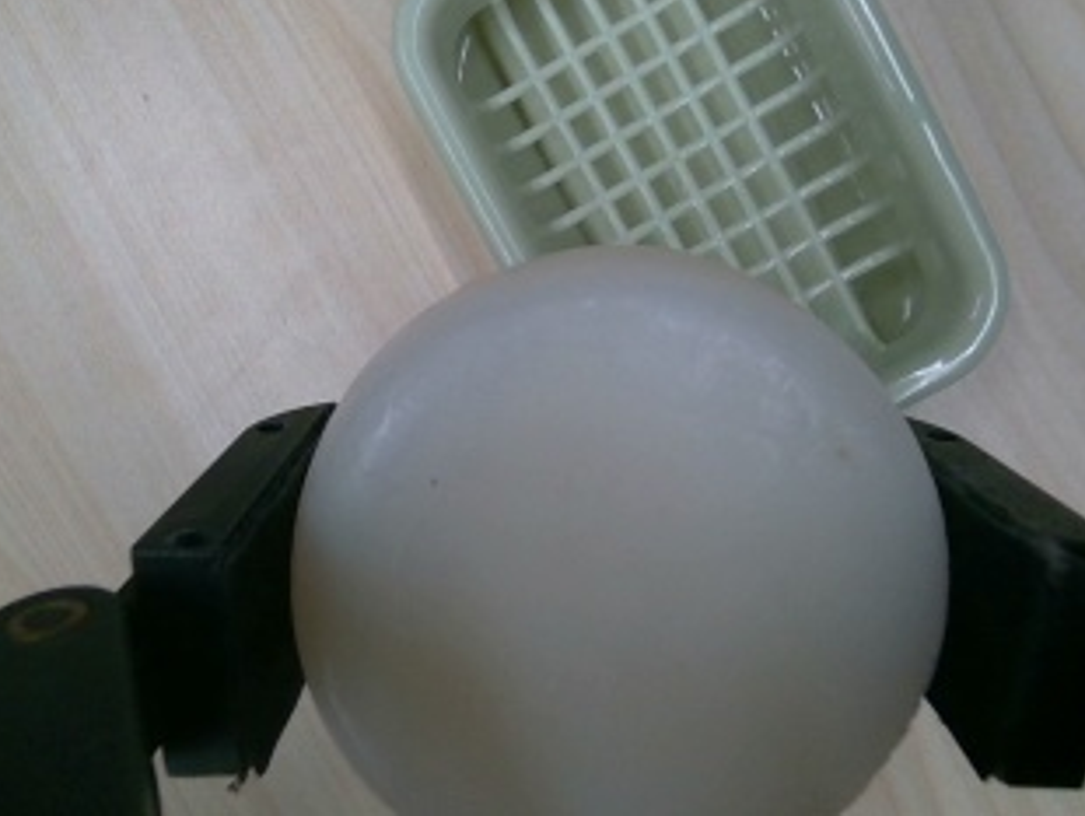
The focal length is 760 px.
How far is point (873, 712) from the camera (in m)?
0.074
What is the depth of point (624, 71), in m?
0.160
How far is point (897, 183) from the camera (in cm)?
15.2
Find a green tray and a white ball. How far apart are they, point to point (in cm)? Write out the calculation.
Green tray: at (950, 257), depth ~ 14.9 cm
White ball: at (621, 537), depth ~ 7.0 cm
Gap across the image ~ 8.6 cm
Depth gap = 14.9 - 7.0 = 7.9 cm
Straight-line distance = sqrt(gap across the image**2 + depth gap**2) = sqrt(8.6**2 + 7.9**2) = 11.7 cm
